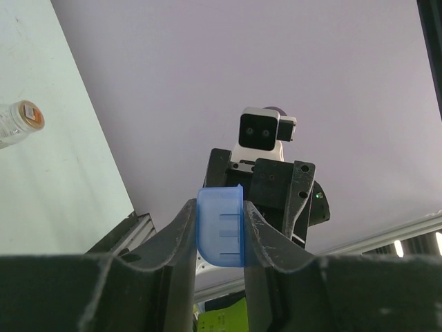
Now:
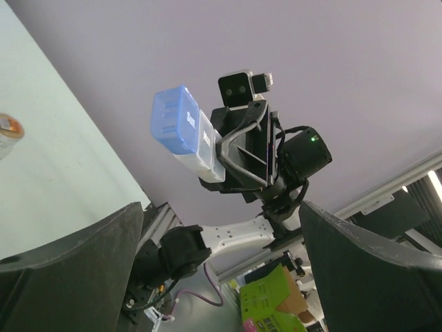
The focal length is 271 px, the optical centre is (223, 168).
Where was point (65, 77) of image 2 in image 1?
[80, 69]
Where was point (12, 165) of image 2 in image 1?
[15, 149]
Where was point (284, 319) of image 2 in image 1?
out of view
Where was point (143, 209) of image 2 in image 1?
[126, 216]
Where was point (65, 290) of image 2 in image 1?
on the gripper
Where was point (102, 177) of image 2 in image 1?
[95, 176]
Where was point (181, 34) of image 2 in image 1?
[203, 59]
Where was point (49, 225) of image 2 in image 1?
[37, 216]
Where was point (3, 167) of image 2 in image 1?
[8, 149]
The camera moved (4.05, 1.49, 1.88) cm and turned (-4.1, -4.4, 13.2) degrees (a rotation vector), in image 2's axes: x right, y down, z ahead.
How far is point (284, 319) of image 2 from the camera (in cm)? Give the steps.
Match in image 1: out of view, so can't triangulate
Estimated depth ≈ 80.2 cm
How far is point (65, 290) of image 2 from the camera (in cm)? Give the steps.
Match in image 1: it moves with the camera, so can't triangulate
Estimated depth ≈ 7.7 cm
